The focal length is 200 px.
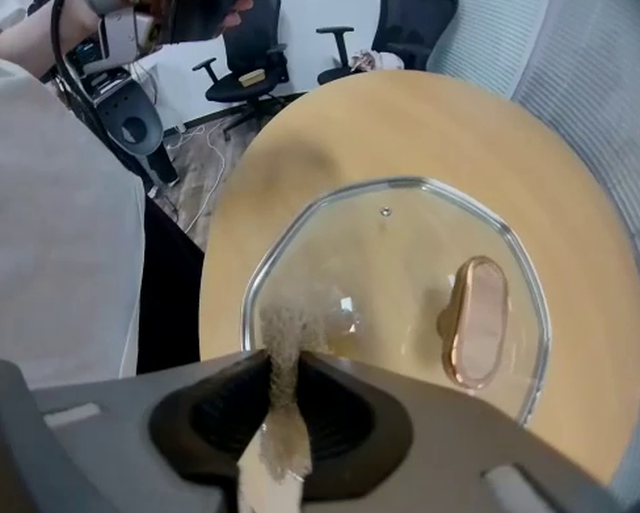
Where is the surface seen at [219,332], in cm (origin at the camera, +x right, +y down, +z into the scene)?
(-8.8, 6.9, 15.7)

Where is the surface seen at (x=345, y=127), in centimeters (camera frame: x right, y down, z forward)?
(4.3, -19.2, 27.0)

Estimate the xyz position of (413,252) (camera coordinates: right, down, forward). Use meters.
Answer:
(0.091, -0.004, 0.187)

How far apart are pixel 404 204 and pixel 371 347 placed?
0.15 metres

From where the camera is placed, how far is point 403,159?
242mm

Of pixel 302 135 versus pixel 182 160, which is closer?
pixel 302 135

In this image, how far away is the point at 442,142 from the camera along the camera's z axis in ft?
0.86

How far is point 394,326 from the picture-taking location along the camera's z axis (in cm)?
16.2

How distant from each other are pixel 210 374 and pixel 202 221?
1310 millimetres

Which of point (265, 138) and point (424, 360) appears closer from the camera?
point (424, 360)

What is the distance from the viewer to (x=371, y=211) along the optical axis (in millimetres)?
205

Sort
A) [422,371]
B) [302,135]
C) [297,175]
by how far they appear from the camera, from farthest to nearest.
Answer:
[302,135], [297,175], [422,371]

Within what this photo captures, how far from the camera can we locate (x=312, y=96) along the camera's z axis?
1.042 ft

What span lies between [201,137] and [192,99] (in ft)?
1.35

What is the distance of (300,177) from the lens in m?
0.23

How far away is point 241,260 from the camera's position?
0.607ft

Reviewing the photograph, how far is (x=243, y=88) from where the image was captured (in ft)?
3.25

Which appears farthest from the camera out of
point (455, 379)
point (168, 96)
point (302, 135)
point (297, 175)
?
point (168, 96)

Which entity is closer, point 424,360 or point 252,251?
point 424,360

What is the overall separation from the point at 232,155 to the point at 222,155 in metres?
0.10

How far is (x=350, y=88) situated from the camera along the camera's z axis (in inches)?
13.04

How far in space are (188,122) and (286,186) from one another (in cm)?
224.4

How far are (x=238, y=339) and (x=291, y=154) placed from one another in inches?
9.13
